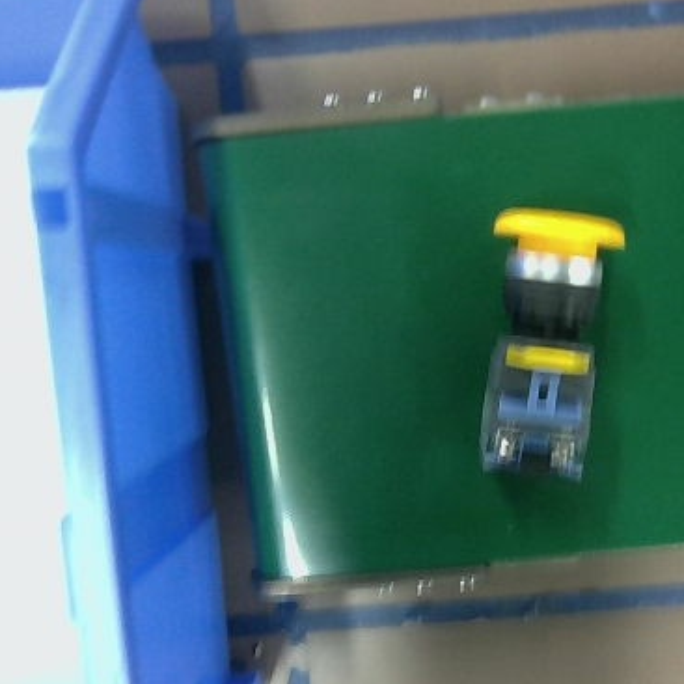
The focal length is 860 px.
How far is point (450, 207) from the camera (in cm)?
29.5
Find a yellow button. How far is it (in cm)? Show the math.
Pixel: (547, 356)
Edge pixels: (506, 354), (591, 364)
Size in pixels = √((591 - 506)² + (364 - 354)²) = 86 px
True size ≈ 2.8 cm
Distance from the camera = focal length × true size / size in pixels = 860 × 2.8 / 86 = 28.0 cm
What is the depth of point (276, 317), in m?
0.303
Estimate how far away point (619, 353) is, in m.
0.301
